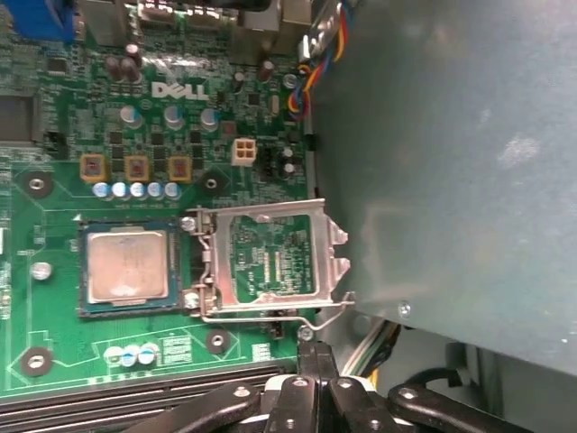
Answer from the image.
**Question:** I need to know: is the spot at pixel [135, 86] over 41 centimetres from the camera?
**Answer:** No.

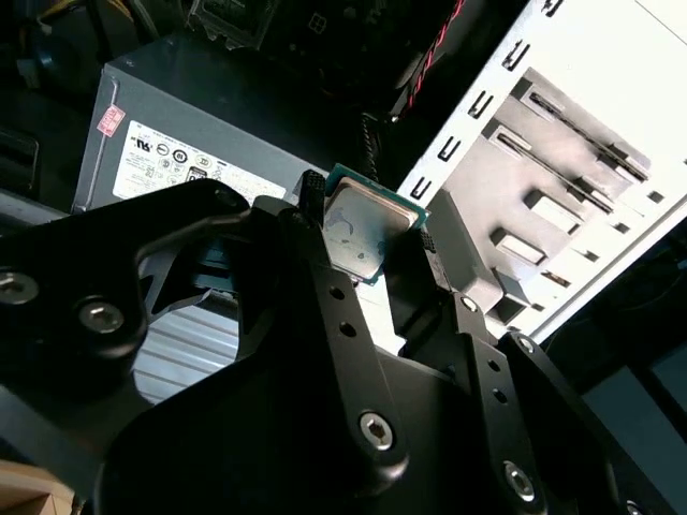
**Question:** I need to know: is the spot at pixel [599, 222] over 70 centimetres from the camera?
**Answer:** No.

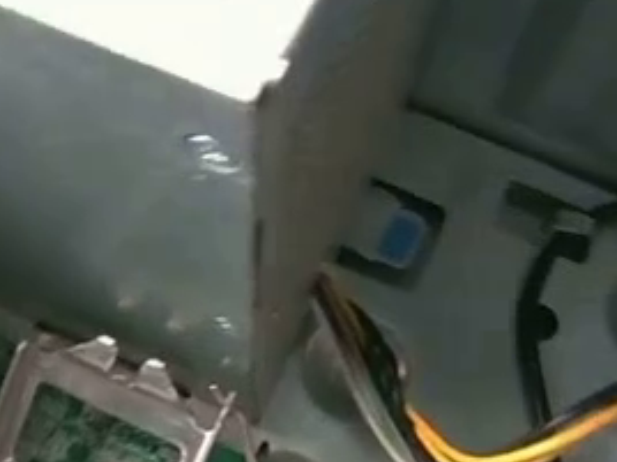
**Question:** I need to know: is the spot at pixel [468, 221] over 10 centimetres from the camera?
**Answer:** Yes.

